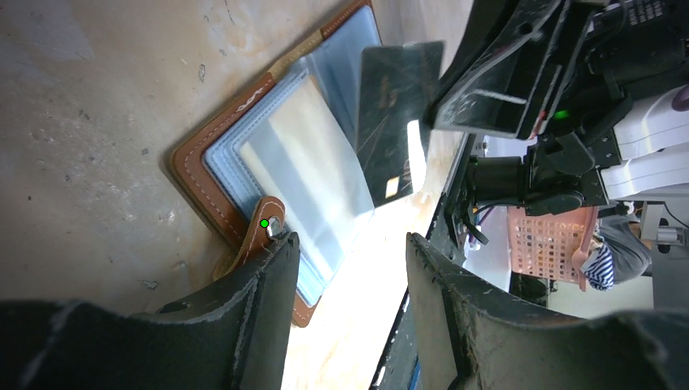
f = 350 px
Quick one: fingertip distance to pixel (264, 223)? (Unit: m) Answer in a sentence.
Right now, pixel (264, 223) is 0.038 meters from the gripper tips.
